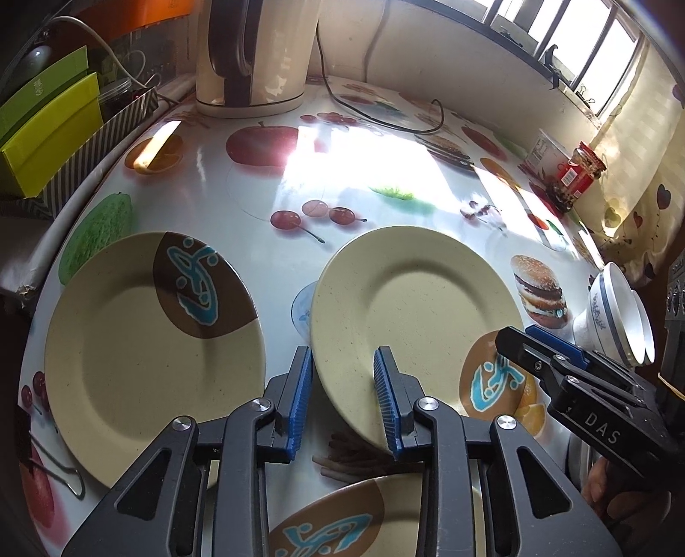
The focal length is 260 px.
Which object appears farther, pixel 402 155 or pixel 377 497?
pixel 402 155

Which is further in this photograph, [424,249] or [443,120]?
[443,120]

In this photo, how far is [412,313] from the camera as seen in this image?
0.15 metres

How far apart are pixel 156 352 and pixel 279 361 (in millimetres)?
68

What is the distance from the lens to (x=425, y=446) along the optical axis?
6.3 cm

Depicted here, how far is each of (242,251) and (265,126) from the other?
0.17m

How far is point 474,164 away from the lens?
301 mm

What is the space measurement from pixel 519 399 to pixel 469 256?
0.11 metres

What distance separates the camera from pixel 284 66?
8.23 inches

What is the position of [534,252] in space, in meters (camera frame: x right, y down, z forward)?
(0.220, -0.040, 0.238)

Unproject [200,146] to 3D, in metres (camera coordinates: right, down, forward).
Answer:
(-0.136, -0.136, 0.201)

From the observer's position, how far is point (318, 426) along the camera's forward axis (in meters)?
0.12

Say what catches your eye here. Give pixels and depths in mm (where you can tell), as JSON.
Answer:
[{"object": "binder clip", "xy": [64, 476]}, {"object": "fruit-print cloth", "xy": [342, 180], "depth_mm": 211}, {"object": "beige plate", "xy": [410, 309], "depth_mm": 155}]

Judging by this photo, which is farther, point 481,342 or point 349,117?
point 349,117

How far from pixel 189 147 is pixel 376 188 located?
18.7 centimetres

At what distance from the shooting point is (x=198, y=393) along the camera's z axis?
107 mm

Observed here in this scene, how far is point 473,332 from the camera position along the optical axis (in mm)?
156

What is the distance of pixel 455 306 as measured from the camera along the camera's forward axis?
162mm
